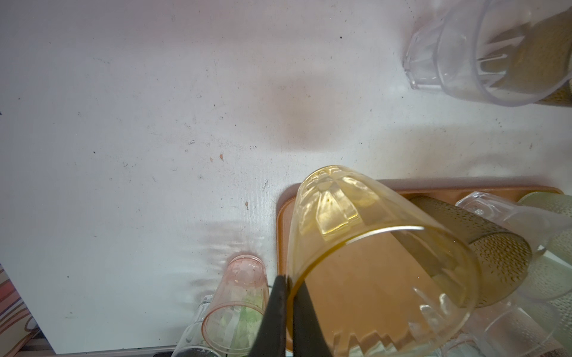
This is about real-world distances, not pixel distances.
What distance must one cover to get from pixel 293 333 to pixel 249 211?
0.197m

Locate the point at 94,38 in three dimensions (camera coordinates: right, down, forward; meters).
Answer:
(-0.180, -0.119, 0.186)

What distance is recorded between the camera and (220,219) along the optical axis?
0.836ft

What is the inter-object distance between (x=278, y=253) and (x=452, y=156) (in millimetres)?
244

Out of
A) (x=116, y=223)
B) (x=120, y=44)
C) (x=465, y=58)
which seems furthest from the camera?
(x=116, y=223)

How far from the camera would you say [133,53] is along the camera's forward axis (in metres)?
0.191

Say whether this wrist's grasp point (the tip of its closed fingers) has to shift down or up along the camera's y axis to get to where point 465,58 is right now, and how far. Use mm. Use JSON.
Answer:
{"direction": "up", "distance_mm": 124}

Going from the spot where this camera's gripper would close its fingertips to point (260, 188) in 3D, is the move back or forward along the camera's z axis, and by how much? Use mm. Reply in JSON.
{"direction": "forward", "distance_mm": 149}

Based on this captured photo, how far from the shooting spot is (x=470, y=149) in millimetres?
241

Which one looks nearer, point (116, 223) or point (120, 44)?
point (120, 44)

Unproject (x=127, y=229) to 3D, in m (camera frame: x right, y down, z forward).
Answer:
(-0.203, 0.064, 0.253)

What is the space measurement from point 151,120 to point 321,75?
0.183 metres

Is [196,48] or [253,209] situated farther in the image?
[253,209]

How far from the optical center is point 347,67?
20.4 centimetres

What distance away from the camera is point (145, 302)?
0.294 meters

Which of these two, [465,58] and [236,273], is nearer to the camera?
[465,58]

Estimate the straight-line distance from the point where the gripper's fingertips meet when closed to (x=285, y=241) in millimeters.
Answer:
175

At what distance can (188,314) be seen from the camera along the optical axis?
30.6cm

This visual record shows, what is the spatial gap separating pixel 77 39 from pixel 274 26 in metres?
0.184

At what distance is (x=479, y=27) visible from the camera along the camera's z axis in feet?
0.408

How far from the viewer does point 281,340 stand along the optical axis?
6.0 centimetres

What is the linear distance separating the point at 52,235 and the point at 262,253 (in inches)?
10.36

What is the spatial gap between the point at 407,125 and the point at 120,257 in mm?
393

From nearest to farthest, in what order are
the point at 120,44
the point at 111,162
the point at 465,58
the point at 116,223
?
the point at 465,58 < the point at 120,44 < the point at 111,162 < the point at 116,223

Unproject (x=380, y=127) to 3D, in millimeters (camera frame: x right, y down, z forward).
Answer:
(105, -50, 226)

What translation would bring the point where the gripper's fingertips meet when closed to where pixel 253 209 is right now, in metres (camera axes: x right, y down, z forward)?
(-0.043, -0.010, 0.159)

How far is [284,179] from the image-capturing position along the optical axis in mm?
241
